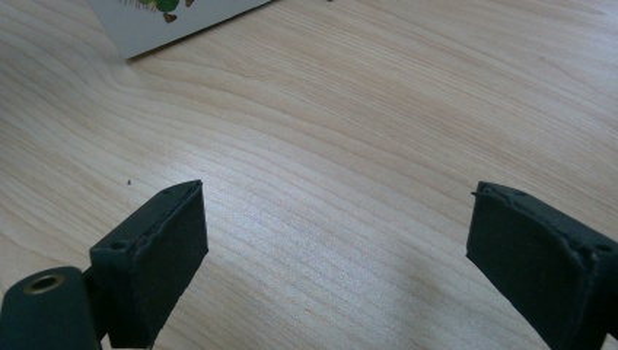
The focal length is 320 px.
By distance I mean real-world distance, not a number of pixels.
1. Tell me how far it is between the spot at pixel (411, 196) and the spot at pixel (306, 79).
8.2 centimeters
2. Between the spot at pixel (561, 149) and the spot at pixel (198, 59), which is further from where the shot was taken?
the spot at pixel (198, 59)
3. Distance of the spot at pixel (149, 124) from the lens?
15.8 centimeters
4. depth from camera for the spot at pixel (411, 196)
13.6 centimeters
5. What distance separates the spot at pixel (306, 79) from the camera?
17.0 centimeters
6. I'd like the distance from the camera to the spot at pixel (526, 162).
14.3 centimeters
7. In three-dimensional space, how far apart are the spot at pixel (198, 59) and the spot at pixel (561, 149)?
19.0 centimeters
